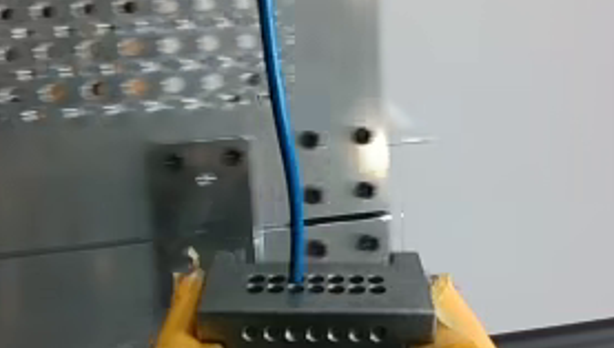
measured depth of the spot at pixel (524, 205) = 420 mm.
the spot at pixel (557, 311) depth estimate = 435 mm.
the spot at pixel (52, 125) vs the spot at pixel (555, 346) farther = The spot at pixel (555, 346).
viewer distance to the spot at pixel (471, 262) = 420 mm.
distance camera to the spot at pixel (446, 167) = 408 mm.
